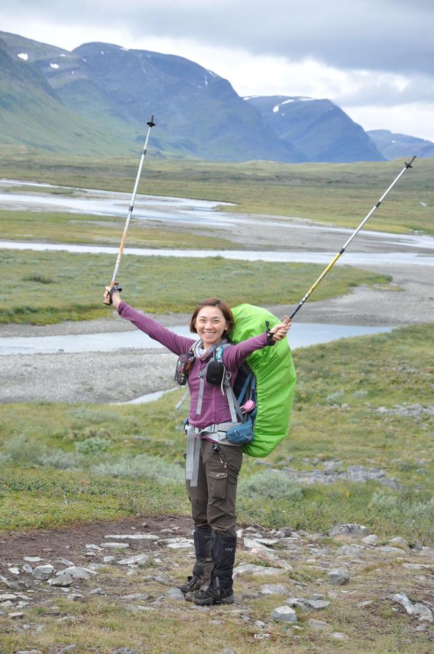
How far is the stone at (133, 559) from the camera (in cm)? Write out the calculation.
Edges: (116, 563), (149, 558)
True size ≈ 37.0 cm
Size in pixels = √((149 − 116)² + (563 − 558)²) = 33 px
Focal length ≈ 810 px
Distance = focal length × true size ÷ size in pixels = 810 × 37.0 ÷ 33 = 908.2 cm
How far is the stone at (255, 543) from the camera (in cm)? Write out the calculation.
Edges: (243, 543), (269, 547)
True size ≈ 33.2 cm
Size in pixels = √((269 − 243)² + (547 − 543)²) = 26 px
Distance = focal length × true size ÷ size in pixels = 810 × 33.2 ÷ 26 = 1034.3 cm
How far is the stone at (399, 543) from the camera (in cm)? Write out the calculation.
Edges: (388, 540), (408, 544)
True size ≈ 28.4 cm
Size in pixels = √((408 − 388)² + (544 − 540)²) = 20 px
Distance = focal length × true size ÷ size in pixels = 810 × 28.4 ÷ 20 = 1150.2 cm
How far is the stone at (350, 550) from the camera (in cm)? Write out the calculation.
Edges: (337, 550), (361, 551)
True size ≈ 31.6 cm
Size in pixels = √((361 − 337)² + (551 − 550)²) = 24 px
Distance = focal length × true size ÷ size in pixels = 810 × 31.6 ÷ 24 = 1066.5 cm
